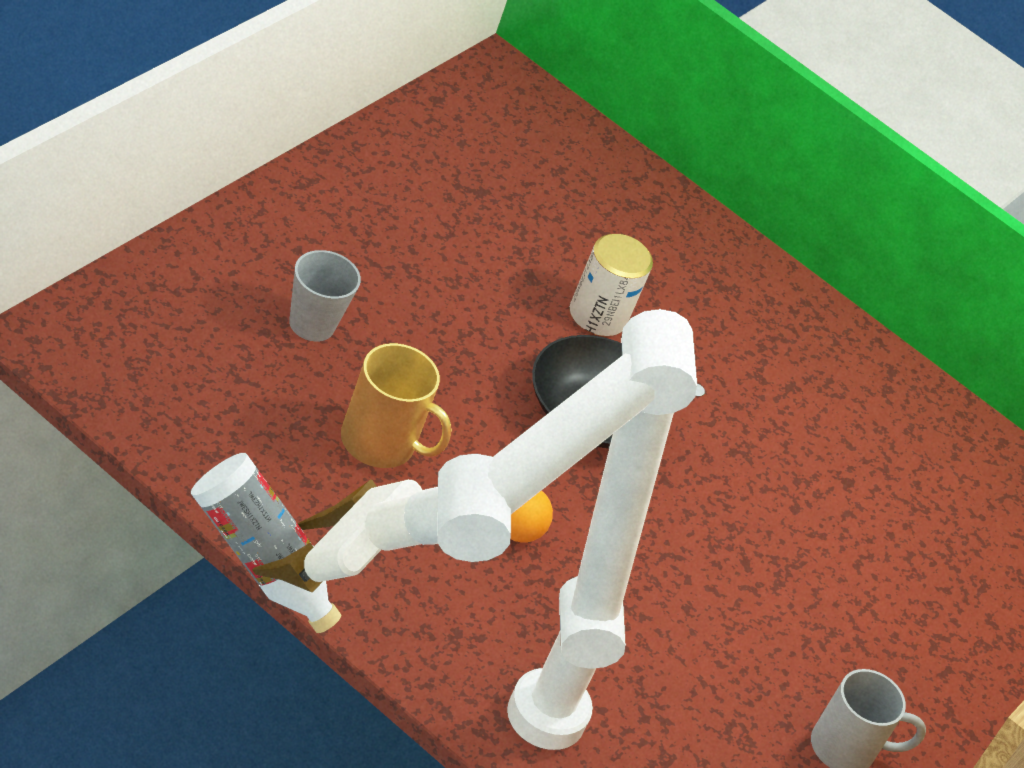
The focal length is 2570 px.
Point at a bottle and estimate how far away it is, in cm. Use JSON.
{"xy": [260, 533], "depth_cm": 246.6}
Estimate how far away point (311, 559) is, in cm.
236.7
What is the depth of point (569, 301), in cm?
316.0
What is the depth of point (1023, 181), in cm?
430.5
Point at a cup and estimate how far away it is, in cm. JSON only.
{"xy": [321, 293], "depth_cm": 301.1}
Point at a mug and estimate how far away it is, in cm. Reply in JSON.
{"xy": [862, 721], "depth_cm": 270.7}
